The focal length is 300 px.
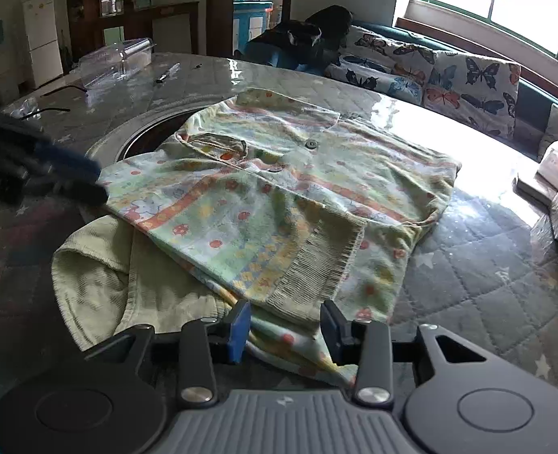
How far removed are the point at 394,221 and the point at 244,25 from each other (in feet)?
11.52

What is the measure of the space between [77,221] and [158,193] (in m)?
0.09

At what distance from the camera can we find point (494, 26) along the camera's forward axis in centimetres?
158.7

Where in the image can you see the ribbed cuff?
(317, 265)

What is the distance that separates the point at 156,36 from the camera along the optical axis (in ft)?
8.14

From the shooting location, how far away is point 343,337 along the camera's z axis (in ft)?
0.30

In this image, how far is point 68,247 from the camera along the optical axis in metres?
0.16

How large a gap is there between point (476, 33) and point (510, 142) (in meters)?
1.16

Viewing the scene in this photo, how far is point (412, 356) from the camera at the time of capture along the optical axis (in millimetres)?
80

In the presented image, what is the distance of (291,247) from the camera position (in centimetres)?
21.6

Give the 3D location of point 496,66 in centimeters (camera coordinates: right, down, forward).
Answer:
(126.6, -95.5, 122.8)

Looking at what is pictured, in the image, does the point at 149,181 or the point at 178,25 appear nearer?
the point at 149,181

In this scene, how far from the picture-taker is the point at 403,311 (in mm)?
192

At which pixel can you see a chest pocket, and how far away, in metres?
(220, 143), 0.335 metres

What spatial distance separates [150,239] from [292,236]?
105 mm

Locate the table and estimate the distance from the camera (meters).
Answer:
(487, 285), 0.209 meters

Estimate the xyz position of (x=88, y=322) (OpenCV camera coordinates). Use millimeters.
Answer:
(-118, 58, 152)

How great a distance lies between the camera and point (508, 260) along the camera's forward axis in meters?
0.23

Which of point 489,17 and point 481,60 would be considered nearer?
point 481,60

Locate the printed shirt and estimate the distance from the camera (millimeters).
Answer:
(285, 193), 251 millimeters

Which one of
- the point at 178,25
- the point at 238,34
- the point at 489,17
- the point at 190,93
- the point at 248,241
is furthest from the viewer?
the point at 238,34
